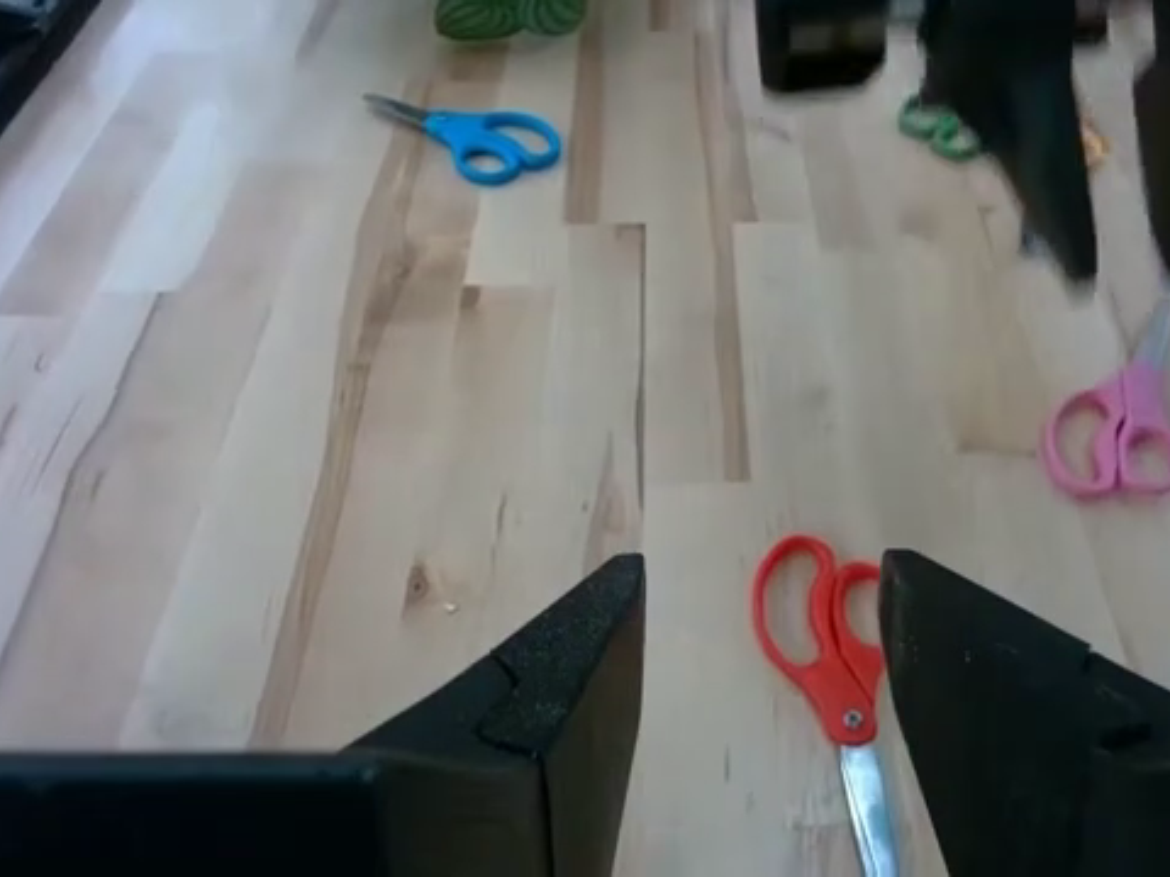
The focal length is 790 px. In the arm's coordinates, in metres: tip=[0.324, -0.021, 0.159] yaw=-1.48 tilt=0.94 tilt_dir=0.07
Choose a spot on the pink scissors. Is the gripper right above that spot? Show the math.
Pink scissors: at (1137, 427)
Going straight down, the gripper lands at: (716, 806)
Offset right in the picture ≈ 0.182 m
Offset up in the picture ≈ 0.147 m
Picture right, in the arm's axes = (cos(yaw), sin(yaw)) = (cos(-1.48), sin(-1.48)) = (0.091, -0.996)
Picture up, in the arm's axes = (-sin(yaw), cos(yaw)) = (0.996, 0.091)
Move = offset right × picture right + offset up × picture up = 0.182 × (0.091, -0.996) + 0.147 × (0.996, 0.091) = (0.163, -0.168) m
New position = tip + move = (0.324, -0.021) + (0.163, -0.168) = (0.487, -0.189) m
Distance to move = √(0.163² + (-0.168)²) = 0.234 m
Lined up (within 0.02 m)? 0.234 ≥ 0.02, so no
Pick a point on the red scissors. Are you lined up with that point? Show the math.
Red scissors: at (839, 678)
Going straight down, the gripper lands at: (716, 806)
Offset right in the picture ≈ 0.044 m
Offset up in the picture ≈ 0.040 m
Picture right, in the arm's axes = (cos(yaw), sin(yaw)) = (cos(-1.48), sin(-1.48)) = (0.091, -0.996)
Picture up, in the arm's axes = (-sin(yaw), cos(yaw)) = (0.996, 0.091)
Move = offset right × picture right + offset up × picture up = 0.044 × (0.091, -0.996) + 0.040 × (0.996, 0.091) = (0.044, -0.040) m
New position = tip + move = (0.324, -0.021) + (0.044, -0.040) = (0.368, -0.061) m
Distance to move = √(0.044² + (-0.040)²) = 0.059 m
Lined up (within 0.02 m)? 0.059 ≥ 0.02, so no
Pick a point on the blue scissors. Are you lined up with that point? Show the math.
Blue scissors: at (466, 132)
Going straight down, the gripper lands at: (716, 806)
Offset right in the picture ≈ -0.132 m
Offset up in the picture ≈ 0.342 m
Picture right, in the arm's axes = (cos(yaw), sin(yaw)) = (cos(-1.48), sin(-1.48)) = (0.091, -0.996)
Picture up, in the arm's axes = (-sin(yaw), cos(yaw)) = (0.996, 0.091)
Move = offset right × picture right + offset up × picture up = -0.132 × (0.091, -0.996) + 0.342 × (0.996, 0.091) = (0.329, 0.163) m
New position = tip + move = (0.324, -0.021) + (0.329, 0.163) = (0.653, 0.142) m
Distance to move = √(0.329² + 0.163²) = 0.367 m
Lined up (within 0.02 m)? 0.367 ≥ 0.02, so no
